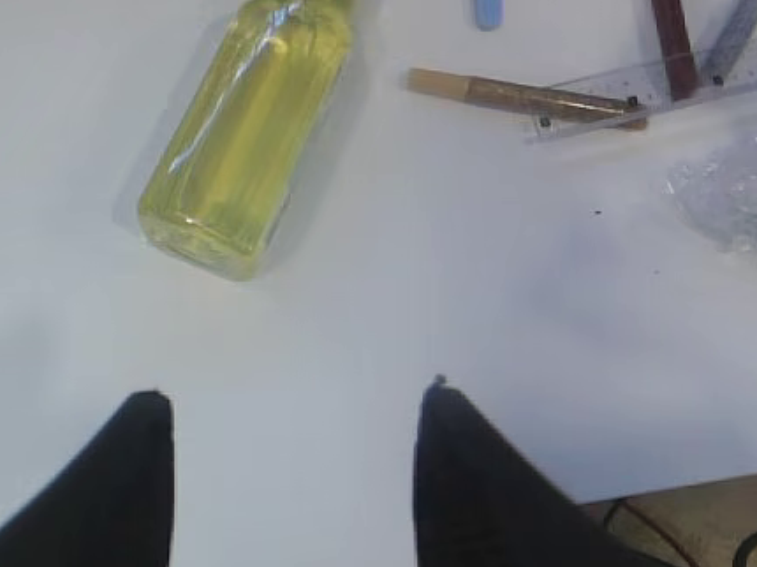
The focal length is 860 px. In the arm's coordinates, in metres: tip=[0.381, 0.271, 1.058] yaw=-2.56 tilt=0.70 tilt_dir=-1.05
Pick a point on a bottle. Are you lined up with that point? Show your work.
Bottle: pixel (215, 196)
Going straight down, the gripper lands at: (254, 501)
Gap right in the picture ≈ -0.021 m
Gap up in the picture ≈ 0.128 m
Picture right, in the arm's axes = (cos(yaw), sin(yaw)) = (cos(-2.56), sin(-2.56)) = (-0.836, -0.549)
Picture up, in the arm's axes = (-sin(yaw), cos(yaw)) = (0.549, -0.836)
Move = gap right × picture right + gap up × picture up = -0.021 × (-0.836, -0.549) + 0.128 × (0.549, -0.836) = (0.088, -0.095) m
Goal = tip + move = (0.381, 0.271) + (0.088, -0.095) = (0.469, 0.176) m
Distance to move = √(0.088² + (-0.095)²) = 0.129 m
Lined up (within 0.02 m)? 0.129 ≥ 0.02, so no
